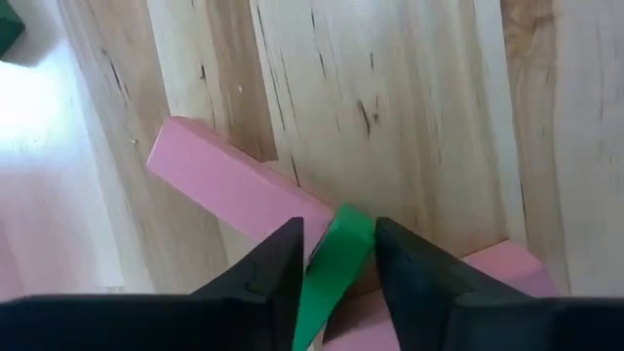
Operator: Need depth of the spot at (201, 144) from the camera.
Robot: 12.0 centimeters
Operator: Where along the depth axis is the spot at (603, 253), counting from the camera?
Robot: 11.2 centimeters
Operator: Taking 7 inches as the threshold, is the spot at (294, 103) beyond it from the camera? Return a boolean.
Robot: false
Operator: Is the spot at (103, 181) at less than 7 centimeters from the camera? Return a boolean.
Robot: false
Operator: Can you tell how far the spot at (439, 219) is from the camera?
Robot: 12.1 centimeters
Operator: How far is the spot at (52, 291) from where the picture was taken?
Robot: 16.0 centimeters
